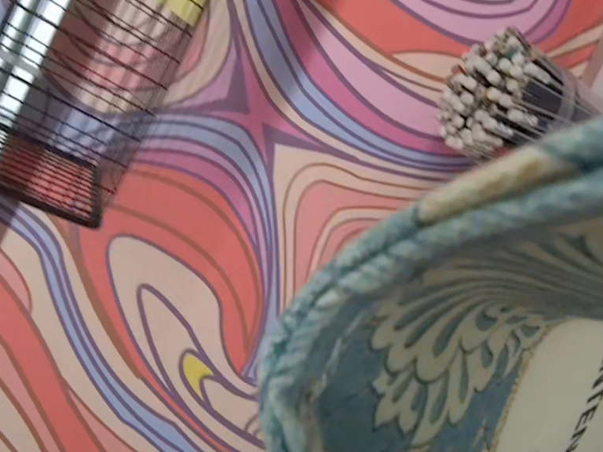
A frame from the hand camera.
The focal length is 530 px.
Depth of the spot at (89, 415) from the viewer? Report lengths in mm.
approximately 467 millimetres
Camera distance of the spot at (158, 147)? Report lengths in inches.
approximately 17.2 inches
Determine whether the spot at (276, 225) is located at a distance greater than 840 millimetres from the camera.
no
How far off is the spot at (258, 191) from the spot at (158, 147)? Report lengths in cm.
approximately 9.1 centimetres
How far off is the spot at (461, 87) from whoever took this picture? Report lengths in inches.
approximately 14.0 inches
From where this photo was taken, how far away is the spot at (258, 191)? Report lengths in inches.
approximately 18.5 inches
